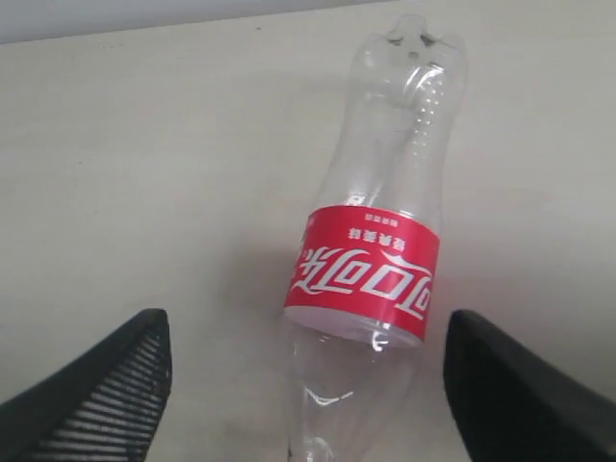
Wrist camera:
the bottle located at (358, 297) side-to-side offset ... Right by 20mm
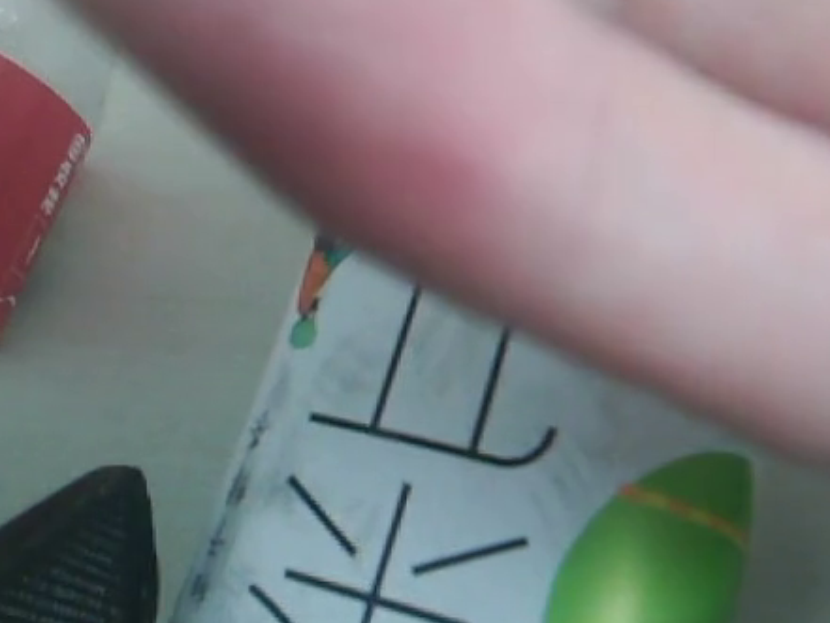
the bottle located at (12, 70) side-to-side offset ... Left by 91mm
